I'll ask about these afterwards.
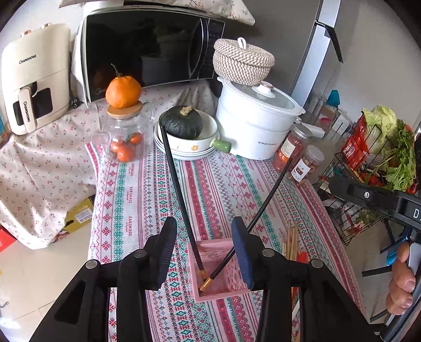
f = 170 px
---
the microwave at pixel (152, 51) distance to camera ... 0.364 meters
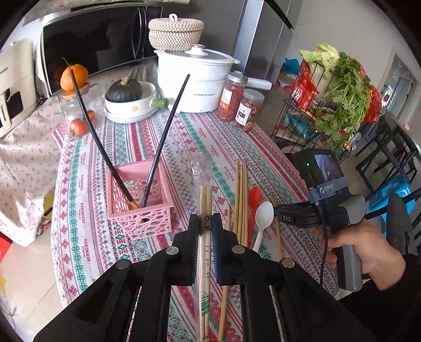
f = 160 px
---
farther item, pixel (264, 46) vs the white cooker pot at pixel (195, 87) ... pixel (264, 46)
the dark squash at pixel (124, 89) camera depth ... 0.333 meters
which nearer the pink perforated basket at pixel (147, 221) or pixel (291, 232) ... the pink perforated basket at pixel (147, 221)
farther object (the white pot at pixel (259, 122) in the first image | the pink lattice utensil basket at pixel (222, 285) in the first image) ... the white pot
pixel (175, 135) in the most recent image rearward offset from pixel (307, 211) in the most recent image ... 0.220 meters
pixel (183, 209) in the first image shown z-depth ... 0.161 meters
